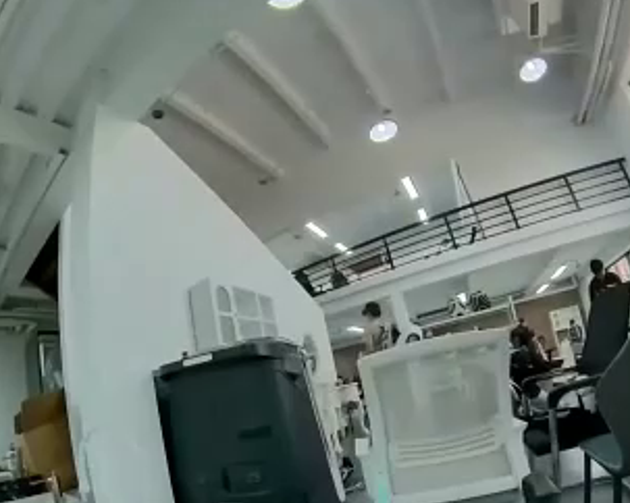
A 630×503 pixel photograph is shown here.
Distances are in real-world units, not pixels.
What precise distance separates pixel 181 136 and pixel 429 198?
4561mm

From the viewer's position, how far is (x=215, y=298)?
2.567 m

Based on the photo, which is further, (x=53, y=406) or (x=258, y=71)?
(x=258, y=71)

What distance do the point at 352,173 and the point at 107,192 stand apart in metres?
5.463

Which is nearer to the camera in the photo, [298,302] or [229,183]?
[298,302]

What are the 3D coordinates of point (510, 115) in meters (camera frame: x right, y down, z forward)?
(3.356, -2.505, 5.273)

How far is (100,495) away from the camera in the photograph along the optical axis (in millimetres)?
691

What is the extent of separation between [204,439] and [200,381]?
8.64 inches

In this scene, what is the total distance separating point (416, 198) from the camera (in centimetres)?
619.8

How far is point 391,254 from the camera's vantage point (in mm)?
6097

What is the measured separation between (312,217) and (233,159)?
6.296 feet

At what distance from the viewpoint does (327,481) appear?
3.298ft

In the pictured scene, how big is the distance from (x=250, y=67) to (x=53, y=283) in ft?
13.870

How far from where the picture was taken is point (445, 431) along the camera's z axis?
2.626 ft

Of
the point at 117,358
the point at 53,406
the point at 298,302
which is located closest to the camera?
the point at 117,358

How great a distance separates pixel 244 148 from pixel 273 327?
396.4 centimetres

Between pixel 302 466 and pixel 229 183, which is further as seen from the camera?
pixel 229 183

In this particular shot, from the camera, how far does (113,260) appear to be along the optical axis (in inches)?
43.80

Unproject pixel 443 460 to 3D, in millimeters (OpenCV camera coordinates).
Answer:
(409, 584, 768)

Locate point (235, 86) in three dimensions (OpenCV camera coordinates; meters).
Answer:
(-1.197, -2.770, 5.114)

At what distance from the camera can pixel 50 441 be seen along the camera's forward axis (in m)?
1.197

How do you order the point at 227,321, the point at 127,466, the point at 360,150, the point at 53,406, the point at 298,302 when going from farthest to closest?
the point at 360,150
the point at 298,302
the point at 227,321
the point at 53,406
the point at 127,466

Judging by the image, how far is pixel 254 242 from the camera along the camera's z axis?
403.4 centimetres
